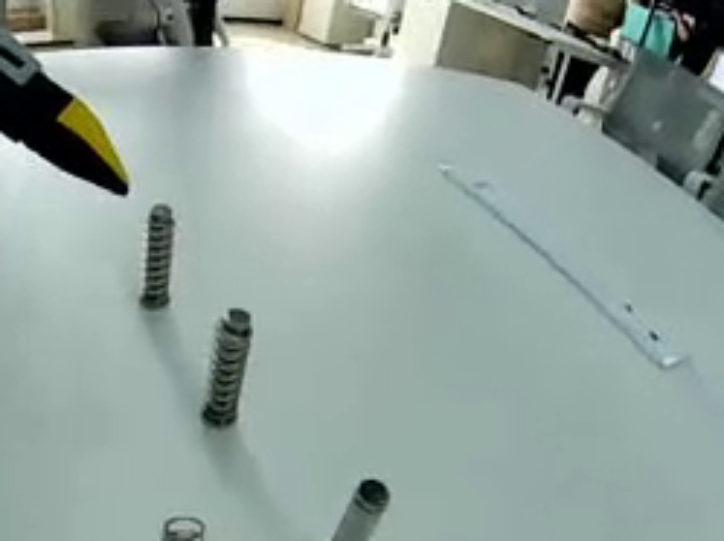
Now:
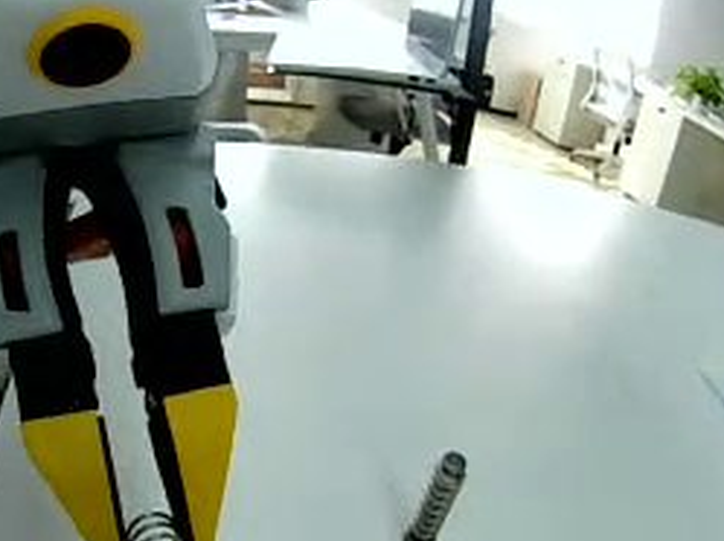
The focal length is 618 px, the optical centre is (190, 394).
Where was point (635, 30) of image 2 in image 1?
out of view
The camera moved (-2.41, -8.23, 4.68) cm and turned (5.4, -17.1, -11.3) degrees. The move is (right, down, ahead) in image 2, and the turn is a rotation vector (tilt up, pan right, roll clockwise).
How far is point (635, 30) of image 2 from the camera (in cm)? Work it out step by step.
Same point in image 1: out of view, so can't triangulate
Estimated depth ≈ 301.4 cm
